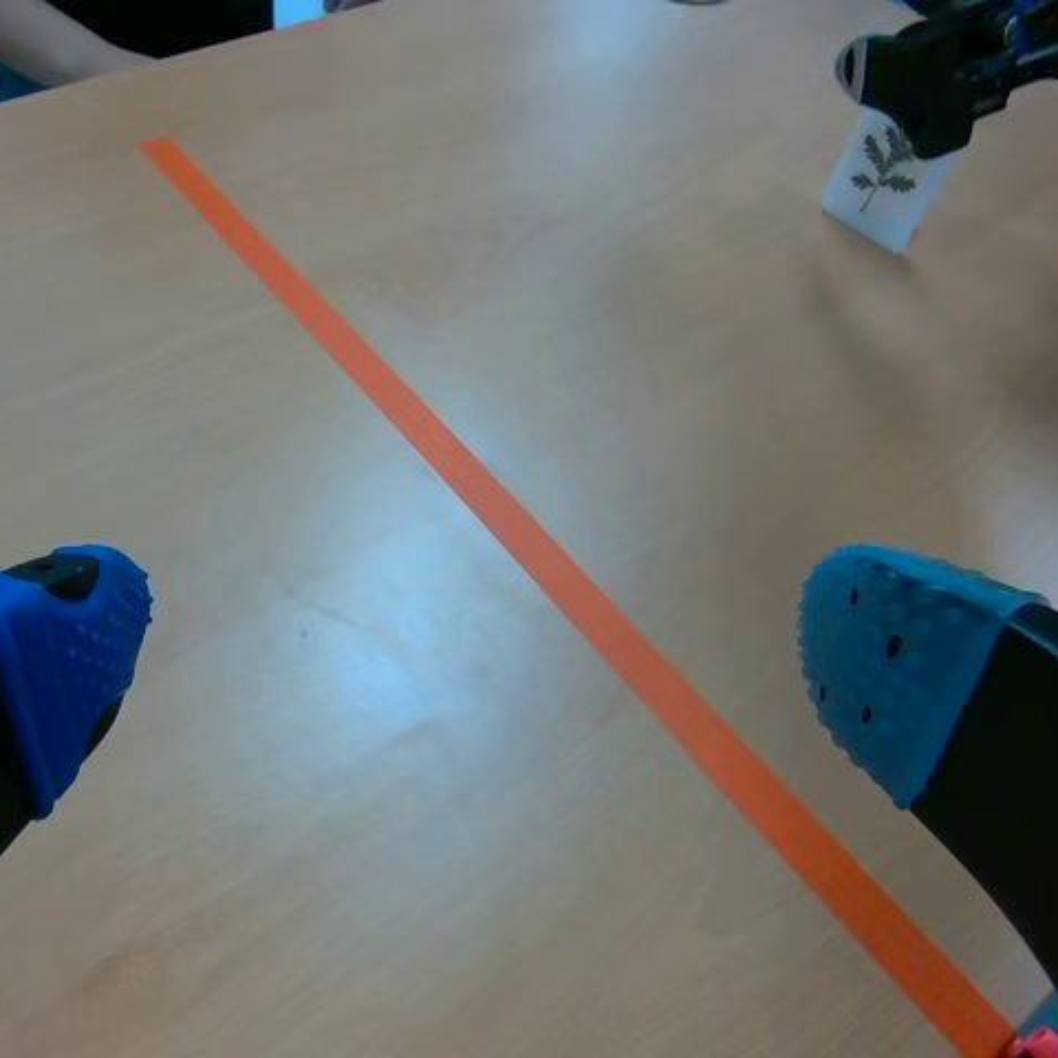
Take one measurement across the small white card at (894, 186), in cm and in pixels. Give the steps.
Real span ≈ 5.7 cm
Opposite edges: (840, 159), (928, 203)
Span in pixels = √((928 − 840)² + (203 − 159)²) = 98 px
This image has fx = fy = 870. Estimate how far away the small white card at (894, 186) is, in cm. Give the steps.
Depth = focal length × real span ÷ span in pixels = 870 × 5.7 ÷ 98 = 50.6 cm
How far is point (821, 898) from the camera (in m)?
0.284
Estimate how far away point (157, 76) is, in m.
0.569
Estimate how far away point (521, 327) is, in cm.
44.0
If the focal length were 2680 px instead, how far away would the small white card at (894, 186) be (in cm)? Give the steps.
Depth = focal length × real span ÷ span in pixels = 2680 × 5.7 ÷ 98 = 155.9 cm
